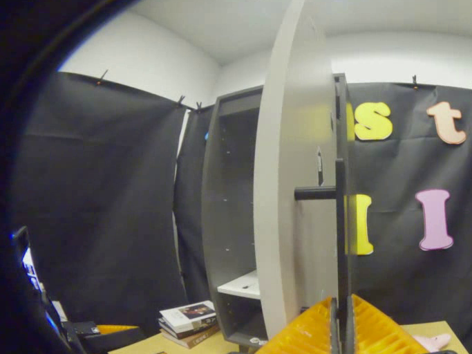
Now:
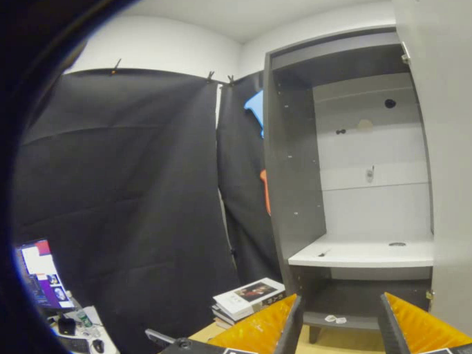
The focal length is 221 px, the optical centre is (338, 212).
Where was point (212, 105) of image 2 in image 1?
[177, 130]
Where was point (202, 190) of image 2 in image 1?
[158, 211]
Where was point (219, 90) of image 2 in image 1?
[186, 115]
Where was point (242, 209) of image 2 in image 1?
[193, 236]
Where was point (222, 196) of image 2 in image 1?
[175, 220]
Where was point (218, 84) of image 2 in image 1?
[187, 109]
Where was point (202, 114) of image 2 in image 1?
[167, 138]
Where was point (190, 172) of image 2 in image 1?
[149, 191]
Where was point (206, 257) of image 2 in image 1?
[156, 278]
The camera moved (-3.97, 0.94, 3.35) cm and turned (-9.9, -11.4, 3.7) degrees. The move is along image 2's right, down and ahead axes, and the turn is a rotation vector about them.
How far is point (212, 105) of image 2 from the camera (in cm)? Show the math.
Same point in image 1: (177, 130)
Lens distortion: too large to triangulate
Depth ≈ 87.8 cm
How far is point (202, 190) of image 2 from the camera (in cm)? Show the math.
Same point in image 1: (158, 211)
Lens distortion: too large to triangulate
Depth ≈ 87.2 cm
